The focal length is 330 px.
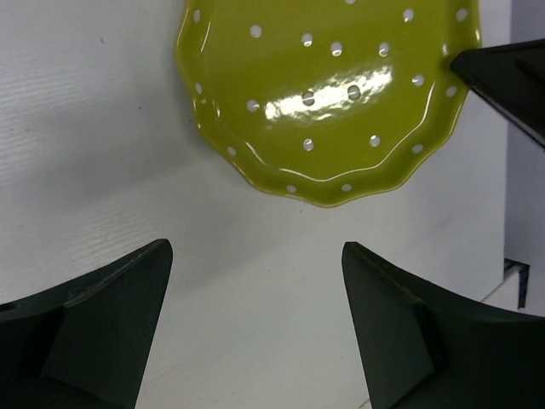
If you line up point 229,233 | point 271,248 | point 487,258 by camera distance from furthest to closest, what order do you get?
point 487,258 > point 271,248 > point 229,233

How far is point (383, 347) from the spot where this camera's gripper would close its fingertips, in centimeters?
6.9

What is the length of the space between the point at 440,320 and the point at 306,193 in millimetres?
165

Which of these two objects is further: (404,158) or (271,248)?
(271,248)

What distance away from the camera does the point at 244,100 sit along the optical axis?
213 mm

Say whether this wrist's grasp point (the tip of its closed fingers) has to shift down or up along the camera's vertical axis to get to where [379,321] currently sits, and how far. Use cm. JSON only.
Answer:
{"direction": "down", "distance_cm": 1.8}

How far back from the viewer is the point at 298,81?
213 mm

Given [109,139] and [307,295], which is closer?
[109,139]

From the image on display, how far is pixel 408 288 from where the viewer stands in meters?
0.09

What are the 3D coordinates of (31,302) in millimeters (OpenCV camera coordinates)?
(-58, 22, 80)

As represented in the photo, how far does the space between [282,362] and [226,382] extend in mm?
61

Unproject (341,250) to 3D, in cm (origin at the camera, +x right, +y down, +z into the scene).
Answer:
(7.5, 4.2, 34.7)

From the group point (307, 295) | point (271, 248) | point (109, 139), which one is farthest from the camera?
point (307, 295)

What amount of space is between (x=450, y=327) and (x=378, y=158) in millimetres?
188

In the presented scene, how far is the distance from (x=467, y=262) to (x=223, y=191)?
415 millimetres

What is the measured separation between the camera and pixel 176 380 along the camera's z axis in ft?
0.91

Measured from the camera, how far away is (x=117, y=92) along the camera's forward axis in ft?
0.69

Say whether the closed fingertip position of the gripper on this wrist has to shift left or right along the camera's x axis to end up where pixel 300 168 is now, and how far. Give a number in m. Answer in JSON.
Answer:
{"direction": "right", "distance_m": 0.027}

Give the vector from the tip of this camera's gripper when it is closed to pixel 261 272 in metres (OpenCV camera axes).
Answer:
(-0.002, 0.039, 0.150)

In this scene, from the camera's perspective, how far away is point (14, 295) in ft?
0.67

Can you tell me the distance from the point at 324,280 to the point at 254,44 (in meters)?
0.23

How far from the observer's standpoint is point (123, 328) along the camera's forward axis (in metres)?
0.10

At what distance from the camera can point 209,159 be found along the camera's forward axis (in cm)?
25.3

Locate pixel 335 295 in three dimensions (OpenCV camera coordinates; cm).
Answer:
(7.1, 9.2, 35.7)

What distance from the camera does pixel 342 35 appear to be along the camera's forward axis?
0.680 feet

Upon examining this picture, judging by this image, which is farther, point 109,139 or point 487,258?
point 487,258

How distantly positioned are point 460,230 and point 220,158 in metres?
0.38
